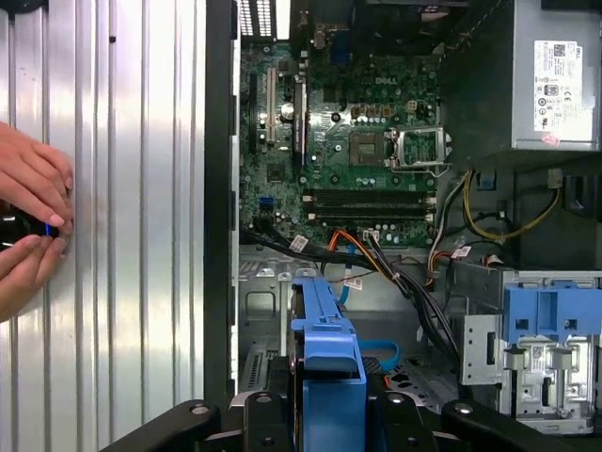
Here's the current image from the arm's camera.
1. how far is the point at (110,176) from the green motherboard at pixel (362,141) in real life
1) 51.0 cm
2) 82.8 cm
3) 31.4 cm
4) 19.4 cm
3
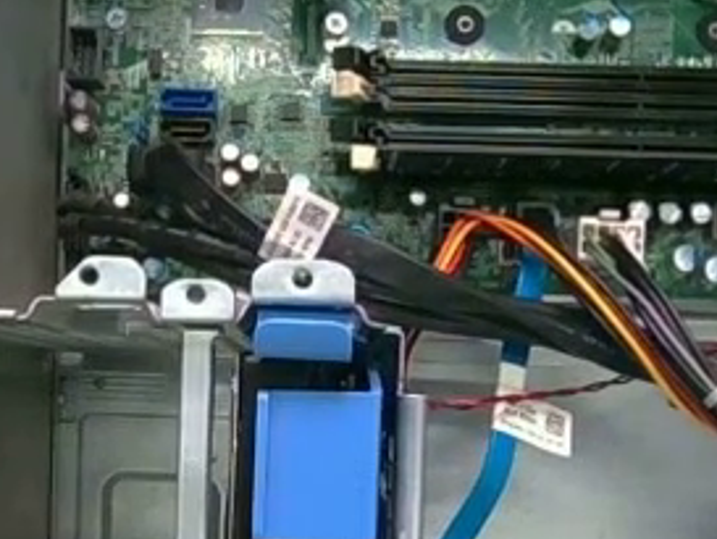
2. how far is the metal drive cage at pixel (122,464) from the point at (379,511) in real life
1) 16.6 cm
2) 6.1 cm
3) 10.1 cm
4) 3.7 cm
1
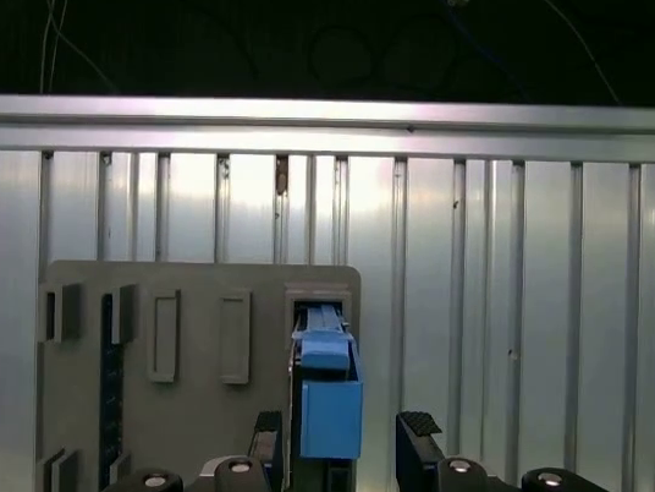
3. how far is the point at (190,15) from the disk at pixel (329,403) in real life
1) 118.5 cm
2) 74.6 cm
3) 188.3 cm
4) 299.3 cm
1
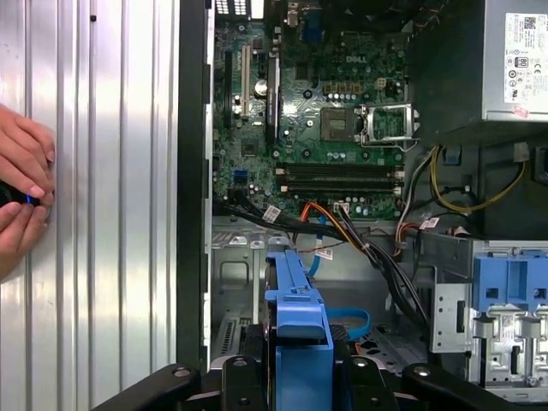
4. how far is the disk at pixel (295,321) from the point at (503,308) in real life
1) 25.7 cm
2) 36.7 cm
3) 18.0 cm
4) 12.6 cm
1
